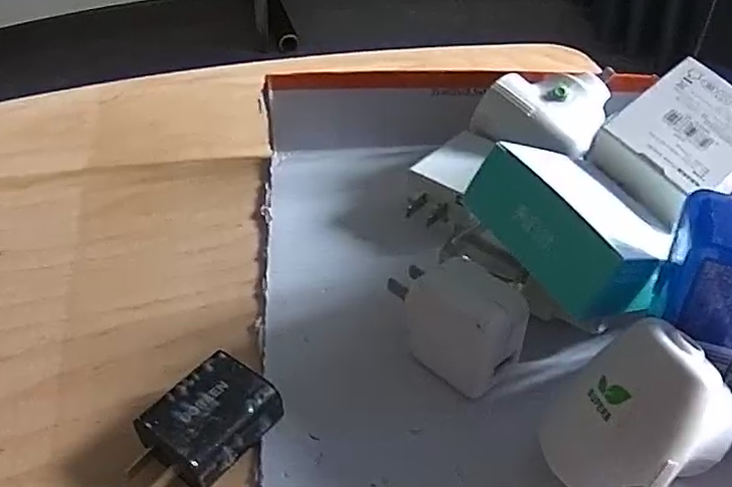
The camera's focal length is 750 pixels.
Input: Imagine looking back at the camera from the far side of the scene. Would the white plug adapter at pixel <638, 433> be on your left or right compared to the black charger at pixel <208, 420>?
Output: Left.
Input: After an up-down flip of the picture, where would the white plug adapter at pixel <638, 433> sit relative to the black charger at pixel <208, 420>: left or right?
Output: Right.
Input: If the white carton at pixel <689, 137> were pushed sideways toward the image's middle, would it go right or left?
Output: Left.
